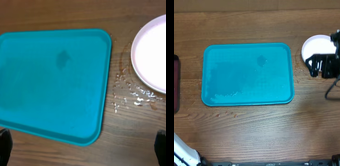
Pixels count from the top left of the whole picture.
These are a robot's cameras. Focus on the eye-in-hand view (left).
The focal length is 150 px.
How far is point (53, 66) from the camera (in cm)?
43.9
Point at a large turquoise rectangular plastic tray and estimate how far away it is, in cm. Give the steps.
Pixel: (47, 78)
Opposite edges: (36, 135), (57, 30)
Apparent span = √((57 − 36)² + (135 − 30)²) = 107 px
Real span ≈ 30.3 cm
Depth = focal length × real span ÷ apparent span = 150 × 30.3 ÷ 107 = 42.5 cm
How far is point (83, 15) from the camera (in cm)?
44.7
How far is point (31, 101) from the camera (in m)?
0.437
